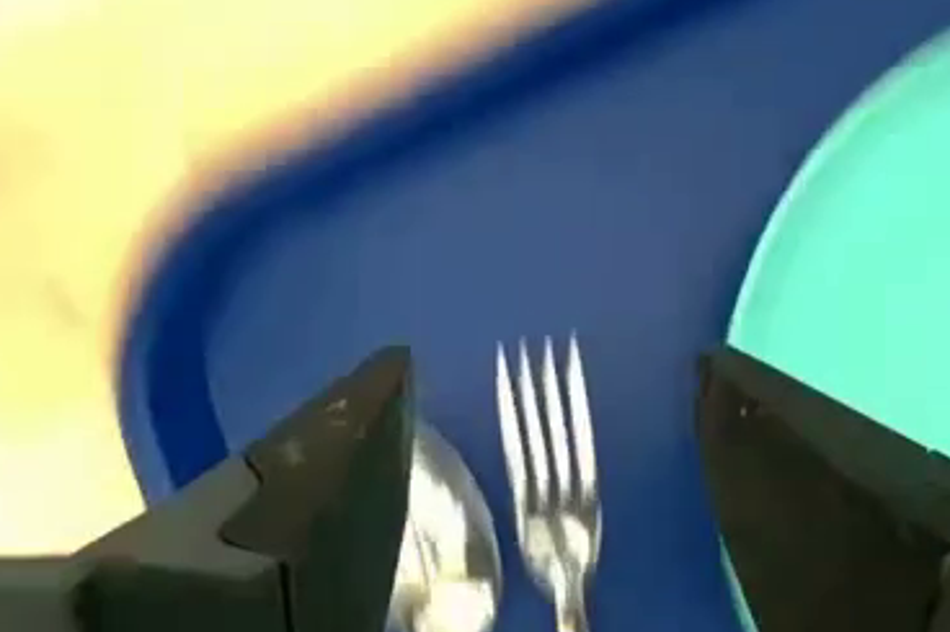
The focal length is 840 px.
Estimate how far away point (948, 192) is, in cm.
24.0
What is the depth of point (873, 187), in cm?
24.0
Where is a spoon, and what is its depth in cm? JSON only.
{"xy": [440, 537], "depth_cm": 23.2}
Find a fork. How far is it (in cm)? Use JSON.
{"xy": [545, 455], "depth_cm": 24.3}
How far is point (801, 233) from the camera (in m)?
0.241
